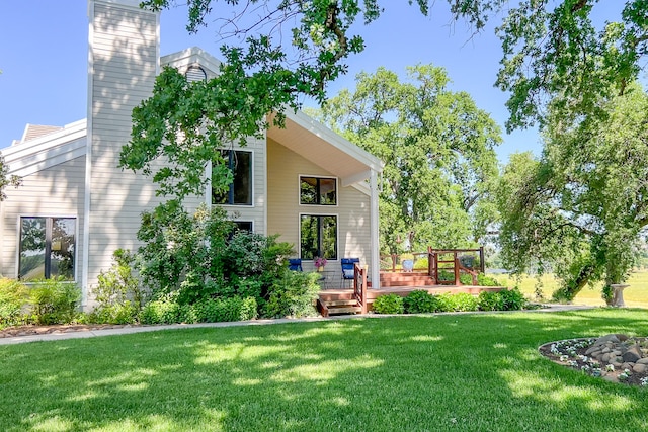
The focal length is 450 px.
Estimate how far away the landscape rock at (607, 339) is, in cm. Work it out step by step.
Edge pixels: (595, 341), (619, 340)
True size ≈ 30.1 cm
Size in pixels = √((619 - 595)² + (341 - 340)²) = 24 px
Depth = focal length × true size / size in pixels = 450 × 30.1 / 24 = 564.4 cm
